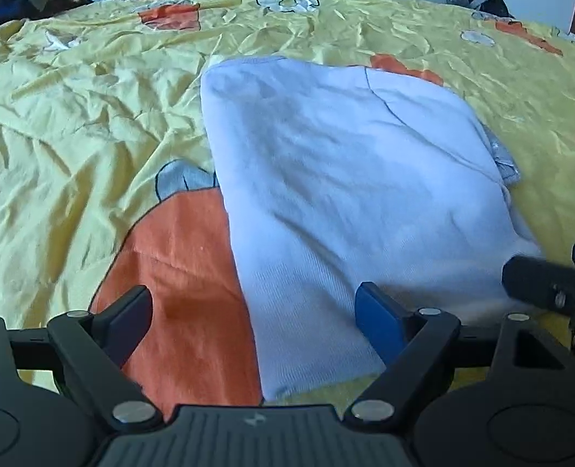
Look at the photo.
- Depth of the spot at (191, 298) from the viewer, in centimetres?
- 17.6 centimetres
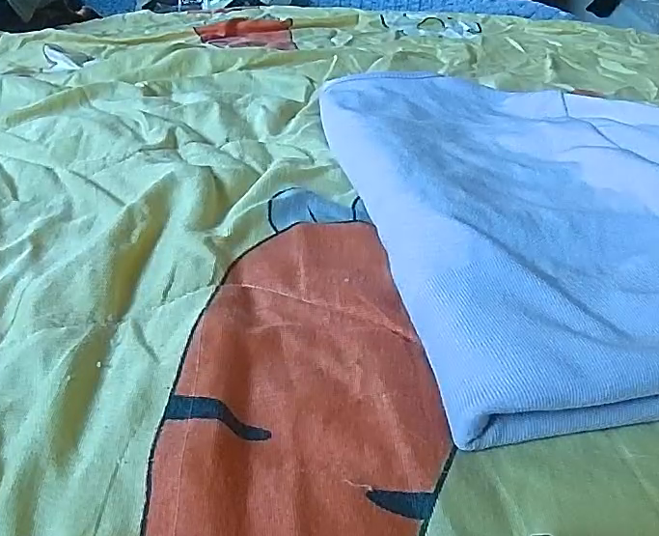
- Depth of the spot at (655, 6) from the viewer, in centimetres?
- 155.7 centimetres
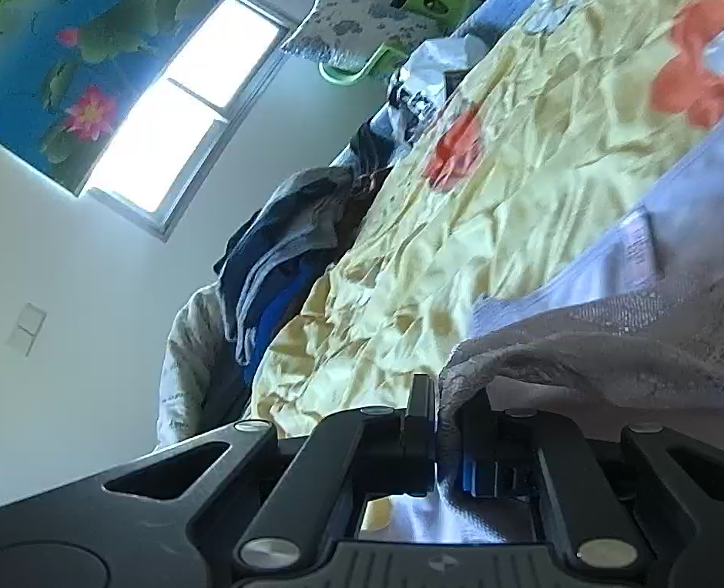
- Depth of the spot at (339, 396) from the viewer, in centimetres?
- 46.6 centimetres
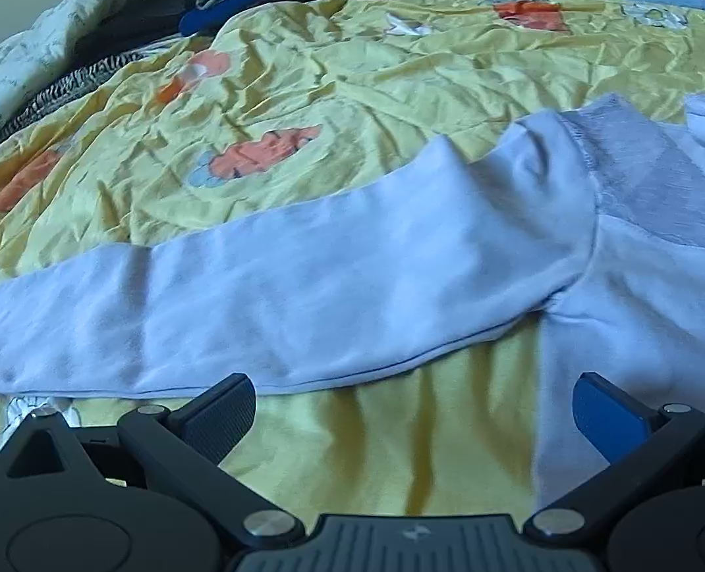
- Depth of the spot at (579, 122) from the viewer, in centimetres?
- 28.8 centimetres
